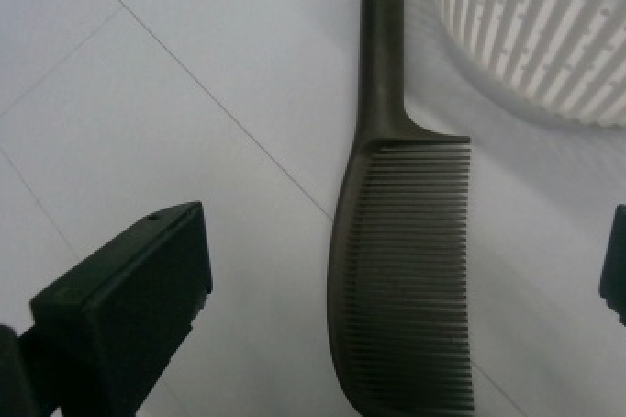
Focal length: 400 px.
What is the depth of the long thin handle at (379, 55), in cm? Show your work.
Real span ≈ 1.8 cm
Edges: (360, 55), (402, 55)
Span in pixels = 402 - 360 = 42 px
Depth = focal length * real span / span in pixels = 400 * 1.8 / 42 = 17.1 cm
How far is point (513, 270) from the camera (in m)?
0.148
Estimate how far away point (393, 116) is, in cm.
15.8
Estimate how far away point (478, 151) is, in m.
0.161
